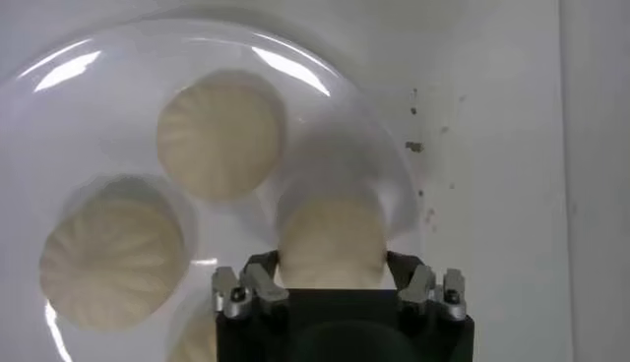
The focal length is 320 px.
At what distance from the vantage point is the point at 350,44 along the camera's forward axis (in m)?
0.255

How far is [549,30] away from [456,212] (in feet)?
0.611

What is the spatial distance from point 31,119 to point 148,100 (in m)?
0.067

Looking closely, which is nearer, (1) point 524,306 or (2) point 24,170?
(2) point 24,170

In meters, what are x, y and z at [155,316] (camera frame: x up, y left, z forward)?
(-0.094, 0.116, 0.226)

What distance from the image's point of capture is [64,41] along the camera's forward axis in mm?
219

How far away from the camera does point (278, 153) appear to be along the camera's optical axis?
9.14 inches

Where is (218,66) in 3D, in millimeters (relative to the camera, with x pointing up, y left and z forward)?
(78, 68, 216)

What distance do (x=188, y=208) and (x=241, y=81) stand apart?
0.317ft

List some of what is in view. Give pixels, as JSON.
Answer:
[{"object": "rearmost baozi", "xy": [330, 239]}]

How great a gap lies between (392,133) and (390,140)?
0.088ft

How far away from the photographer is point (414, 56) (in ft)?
0.867

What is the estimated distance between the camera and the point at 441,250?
0.873 ft

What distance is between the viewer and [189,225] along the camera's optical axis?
0.754 ft

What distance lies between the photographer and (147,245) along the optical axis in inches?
8.17

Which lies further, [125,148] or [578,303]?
[578,303]

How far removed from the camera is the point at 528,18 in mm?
282

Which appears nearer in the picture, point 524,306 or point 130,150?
point 130,150
